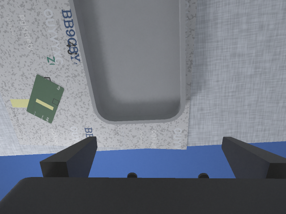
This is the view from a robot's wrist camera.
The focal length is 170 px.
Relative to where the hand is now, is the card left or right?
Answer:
left
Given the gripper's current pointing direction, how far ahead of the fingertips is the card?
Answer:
about 186 mm
